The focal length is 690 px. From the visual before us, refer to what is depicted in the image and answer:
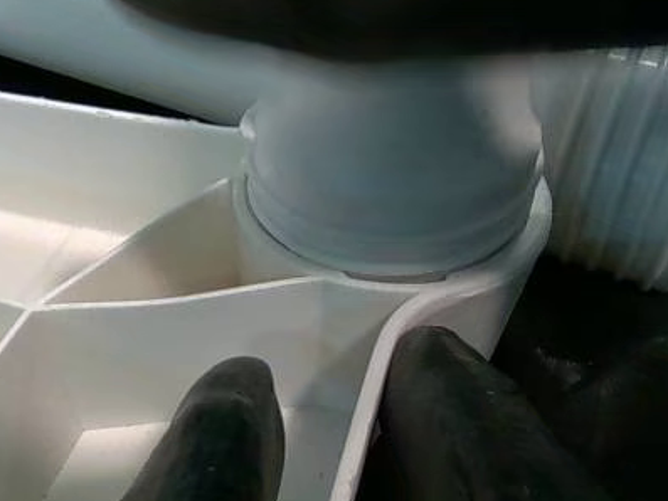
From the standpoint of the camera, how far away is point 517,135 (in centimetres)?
10.1

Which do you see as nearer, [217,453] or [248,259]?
[217,453]

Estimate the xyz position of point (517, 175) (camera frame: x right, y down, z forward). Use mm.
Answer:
(27, -11, 106)

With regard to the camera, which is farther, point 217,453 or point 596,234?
point 596,234

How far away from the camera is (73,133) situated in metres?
0.15

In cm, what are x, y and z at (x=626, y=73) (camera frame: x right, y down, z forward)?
(4.7, -2.8, 11.8)

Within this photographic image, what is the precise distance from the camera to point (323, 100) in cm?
9.4

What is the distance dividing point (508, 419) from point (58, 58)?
16.0 centimetres

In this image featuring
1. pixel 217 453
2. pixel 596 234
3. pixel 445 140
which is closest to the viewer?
pixel 217 453

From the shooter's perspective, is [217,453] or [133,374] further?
[133,374]

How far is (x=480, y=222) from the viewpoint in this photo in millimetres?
107

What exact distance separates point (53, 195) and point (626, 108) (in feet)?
0.40

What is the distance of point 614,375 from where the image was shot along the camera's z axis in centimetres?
12.7

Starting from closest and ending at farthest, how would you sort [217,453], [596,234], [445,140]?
[217,453], [445,140], [596,234]

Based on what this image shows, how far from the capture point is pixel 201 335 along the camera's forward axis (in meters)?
0.10

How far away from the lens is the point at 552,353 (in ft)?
0.43

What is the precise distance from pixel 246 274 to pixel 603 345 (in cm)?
6.7

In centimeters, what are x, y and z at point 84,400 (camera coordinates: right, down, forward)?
(-4.3, 2.6, 11.4)

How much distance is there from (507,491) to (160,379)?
6.6cm

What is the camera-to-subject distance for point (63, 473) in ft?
0.37

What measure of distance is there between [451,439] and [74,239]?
11.7cm

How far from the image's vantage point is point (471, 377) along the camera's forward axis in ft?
0.27

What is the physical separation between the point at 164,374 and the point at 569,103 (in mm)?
82
